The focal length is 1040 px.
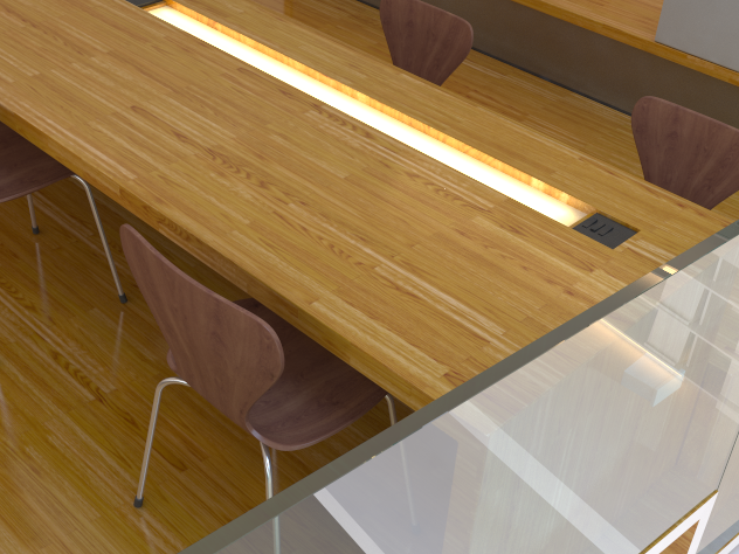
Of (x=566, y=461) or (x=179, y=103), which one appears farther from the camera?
(x=179, y=103)

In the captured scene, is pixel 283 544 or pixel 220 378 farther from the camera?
pixel 220 378

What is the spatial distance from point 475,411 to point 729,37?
9.83 ft

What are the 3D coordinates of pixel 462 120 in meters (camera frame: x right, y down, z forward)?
(0.20, -0.33, 2.19)

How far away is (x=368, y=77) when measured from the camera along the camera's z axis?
2326mm

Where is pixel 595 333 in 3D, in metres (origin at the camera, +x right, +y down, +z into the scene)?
(0.31, 0.08, 1.41)

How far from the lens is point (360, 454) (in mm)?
1171

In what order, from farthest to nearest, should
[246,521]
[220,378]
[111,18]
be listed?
[111,18]
[220,378]
[246,521]

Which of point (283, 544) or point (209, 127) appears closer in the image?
point (283, 544)

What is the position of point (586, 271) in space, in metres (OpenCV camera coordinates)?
(0.37, -0.01, 1.77)

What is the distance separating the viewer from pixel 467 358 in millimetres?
1570

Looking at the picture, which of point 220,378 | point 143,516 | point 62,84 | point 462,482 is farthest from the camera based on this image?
point 62,84

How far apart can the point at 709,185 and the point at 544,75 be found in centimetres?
181

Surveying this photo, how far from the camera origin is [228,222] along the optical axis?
1827 mm

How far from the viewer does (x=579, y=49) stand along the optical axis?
432 cm

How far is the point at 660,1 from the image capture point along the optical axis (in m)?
4.40

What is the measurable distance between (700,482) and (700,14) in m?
2.32

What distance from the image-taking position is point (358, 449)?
1.18 meters

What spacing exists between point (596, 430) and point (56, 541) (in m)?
1.07

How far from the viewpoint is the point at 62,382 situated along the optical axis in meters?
2.35

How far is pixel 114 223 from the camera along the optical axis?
287 centimetres

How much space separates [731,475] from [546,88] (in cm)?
253

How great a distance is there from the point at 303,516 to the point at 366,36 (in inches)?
153
